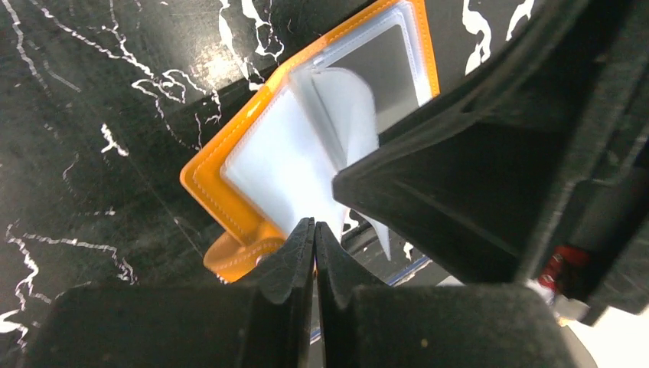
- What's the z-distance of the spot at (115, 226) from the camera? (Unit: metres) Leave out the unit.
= 0.161
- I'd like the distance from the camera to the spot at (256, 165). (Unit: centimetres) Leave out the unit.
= 14.3
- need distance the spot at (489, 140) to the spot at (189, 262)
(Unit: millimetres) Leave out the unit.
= 169
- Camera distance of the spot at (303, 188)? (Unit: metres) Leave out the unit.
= 0.171
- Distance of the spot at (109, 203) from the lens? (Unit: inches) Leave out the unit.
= 6.1
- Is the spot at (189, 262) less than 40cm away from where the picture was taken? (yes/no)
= yes
